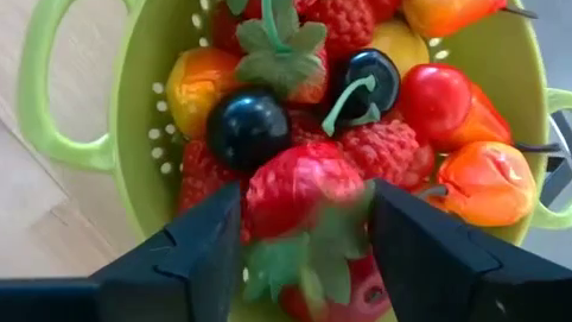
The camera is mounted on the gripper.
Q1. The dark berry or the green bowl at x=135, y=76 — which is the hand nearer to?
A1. dark berry

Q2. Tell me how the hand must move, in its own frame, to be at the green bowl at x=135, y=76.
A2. left by 0.051 m; up by 0.032 m; forward by 0.015 m

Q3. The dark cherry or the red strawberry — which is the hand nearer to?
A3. red strawberry

